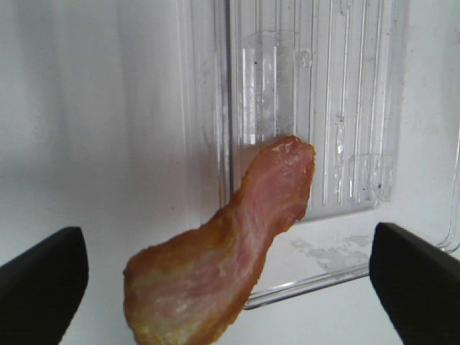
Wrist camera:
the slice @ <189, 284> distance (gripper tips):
0.7 in
